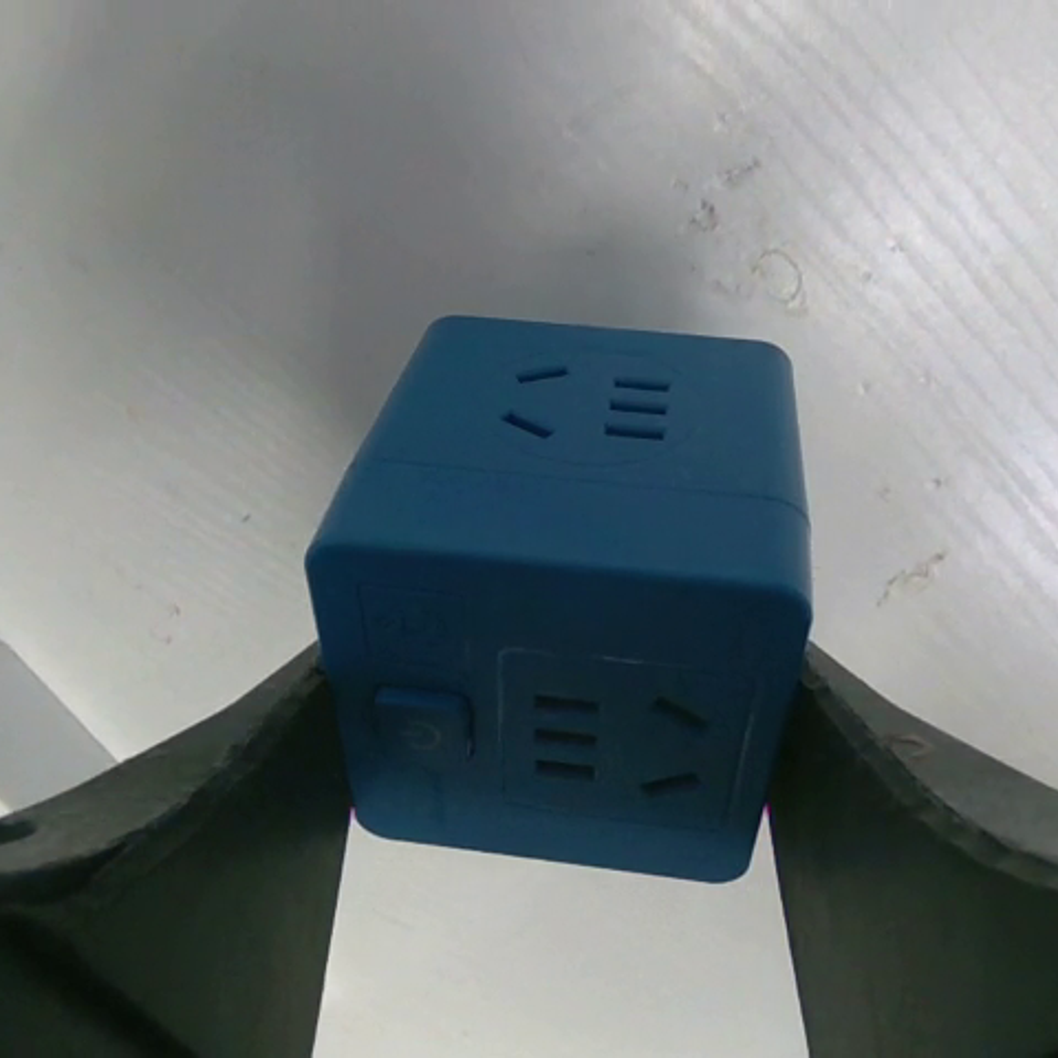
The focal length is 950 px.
Looking at the blue cube plug, how wide is it?
0.058 m.
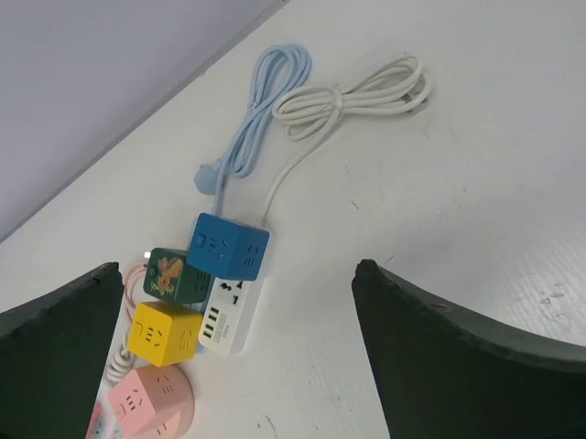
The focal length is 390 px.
Looking at the green cube at (176, 283), how wide is it?
0.078 m.
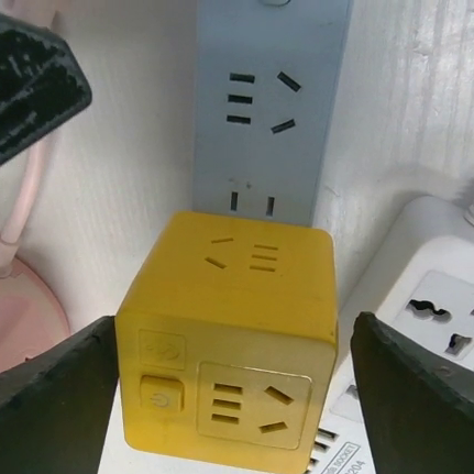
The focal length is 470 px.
Looking at the yellow cube plug, how wide is it?
0.056 m.
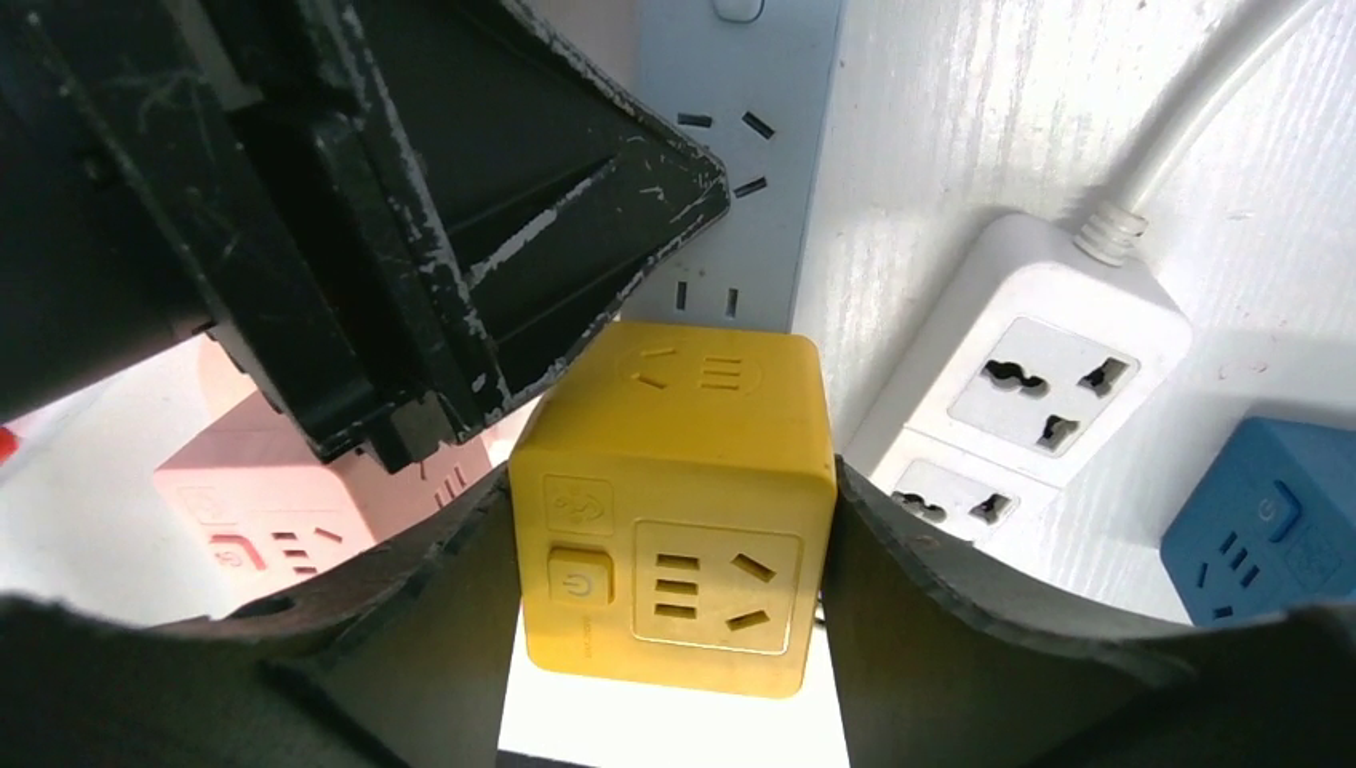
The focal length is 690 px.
Looking at the plug at (675, 487), how wide is it?
0.057 m.
